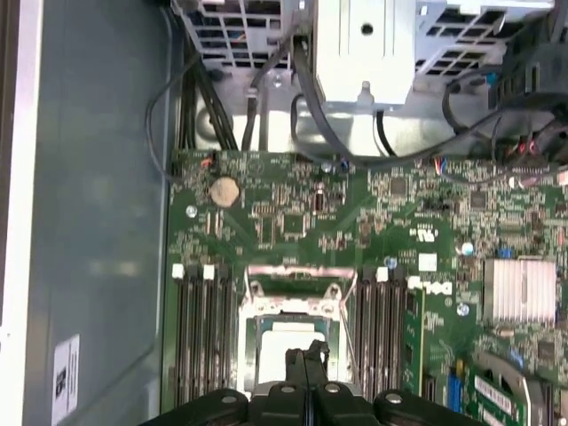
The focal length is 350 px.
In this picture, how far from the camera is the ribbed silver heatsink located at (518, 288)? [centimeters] about 24.2 centimeters
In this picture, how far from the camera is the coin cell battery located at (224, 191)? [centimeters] about 24.6 centimeters
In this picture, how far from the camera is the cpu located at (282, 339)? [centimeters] about 24.0 centimeters
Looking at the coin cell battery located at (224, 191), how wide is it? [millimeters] about 22 millimeters
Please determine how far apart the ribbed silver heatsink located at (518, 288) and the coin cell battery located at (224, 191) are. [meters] about 0.216 meters
